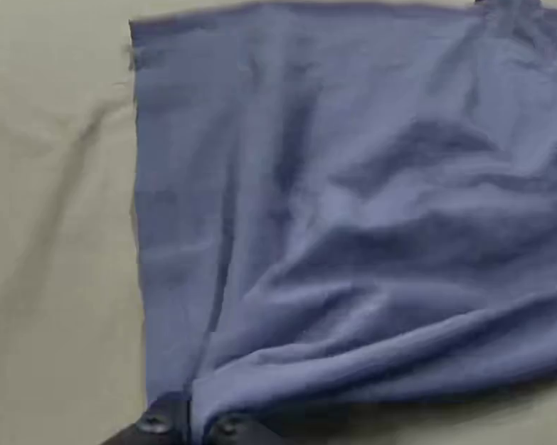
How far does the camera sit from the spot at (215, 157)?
The z-distance from the camera to the spot at (215, 157) is 265 millimetres.
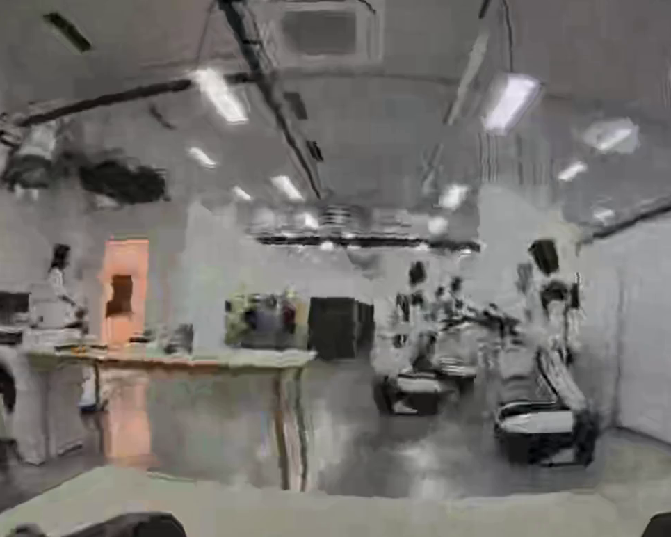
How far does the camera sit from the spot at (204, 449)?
The z-distance from the camera to the spot at (204, 449) is 2708 millimetres.
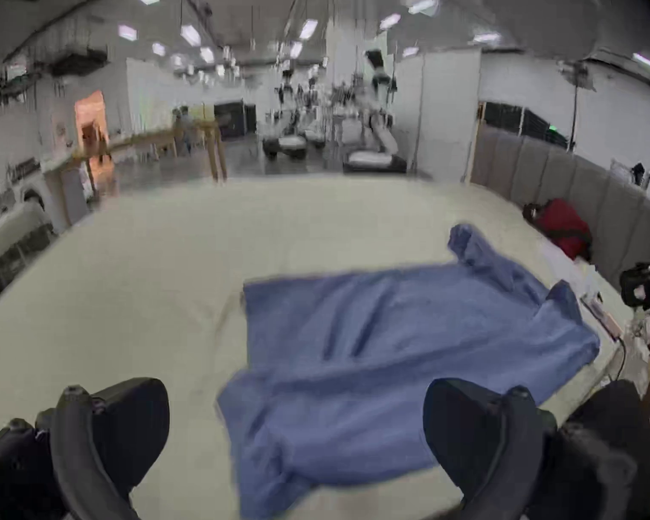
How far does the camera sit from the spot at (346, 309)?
The z-distance from the camera to the spot at (346, 309) is 368 millimetres.
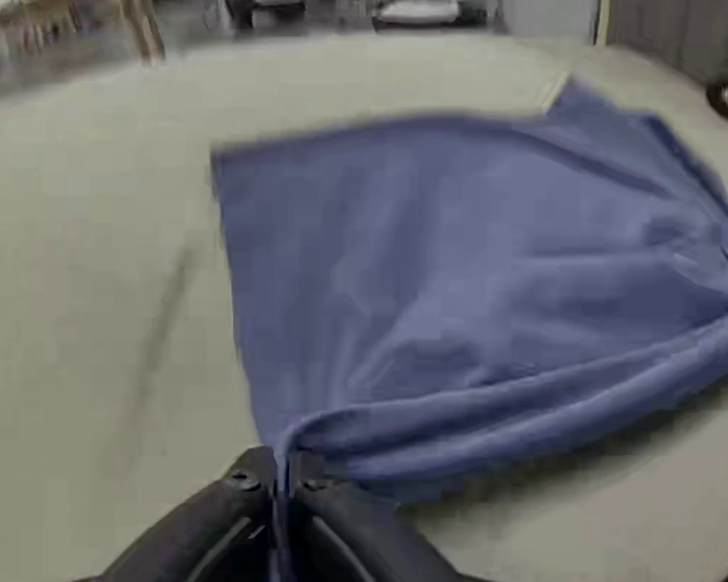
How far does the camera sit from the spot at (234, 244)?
The z-distance from the camera to the spot at (234, 244) is 304 millimetres.
